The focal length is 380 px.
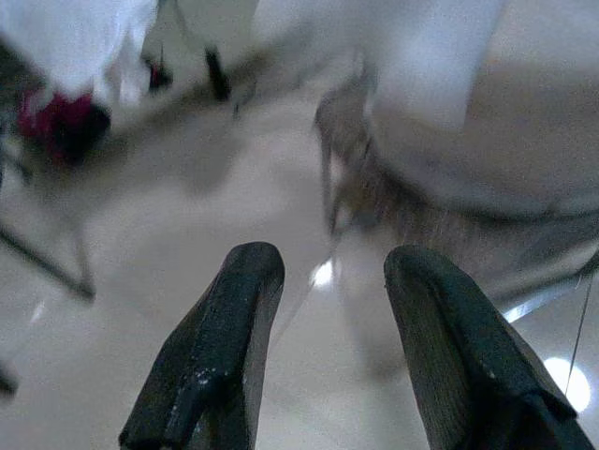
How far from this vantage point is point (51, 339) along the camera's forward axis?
925 mm

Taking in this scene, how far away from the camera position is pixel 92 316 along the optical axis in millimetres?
945

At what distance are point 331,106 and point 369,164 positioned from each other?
152 mm

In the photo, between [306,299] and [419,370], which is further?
[306,299]

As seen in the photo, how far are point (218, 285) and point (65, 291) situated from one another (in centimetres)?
112.3

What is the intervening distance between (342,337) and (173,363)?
0.81 metres

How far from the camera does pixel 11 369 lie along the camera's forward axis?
2.943 ft

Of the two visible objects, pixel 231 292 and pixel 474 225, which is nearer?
pixel 231 292

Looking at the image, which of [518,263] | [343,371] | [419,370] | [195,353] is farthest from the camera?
[343,371]

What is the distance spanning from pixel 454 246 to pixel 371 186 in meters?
0.16

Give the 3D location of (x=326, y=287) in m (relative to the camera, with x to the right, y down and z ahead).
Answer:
(0.057, 0.144, 0.899)

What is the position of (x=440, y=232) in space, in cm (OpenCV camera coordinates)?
(17.9, 0.8, 49.0)

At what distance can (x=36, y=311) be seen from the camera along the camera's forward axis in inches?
38.44

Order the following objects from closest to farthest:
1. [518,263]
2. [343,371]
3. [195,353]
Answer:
1. [195,353]
2. [518,263]
3. [343,371]

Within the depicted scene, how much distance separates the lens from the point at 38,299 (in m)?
1.00

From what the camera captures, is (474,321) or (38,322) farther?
(38,322)

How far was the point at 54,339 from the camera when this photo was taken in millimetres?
924

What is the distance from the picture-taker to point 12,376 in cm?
88.8

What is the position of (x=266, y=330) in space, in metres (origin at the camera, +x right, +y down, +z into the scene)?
(-0.008, 0.022, 0.080)

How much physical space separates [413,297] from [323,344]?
0.79 meters

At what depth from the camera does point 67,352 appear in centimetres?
90.1

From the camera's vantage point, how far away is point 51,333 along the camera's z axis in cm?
93.5

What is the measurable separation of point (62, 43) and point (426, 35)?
491 mm
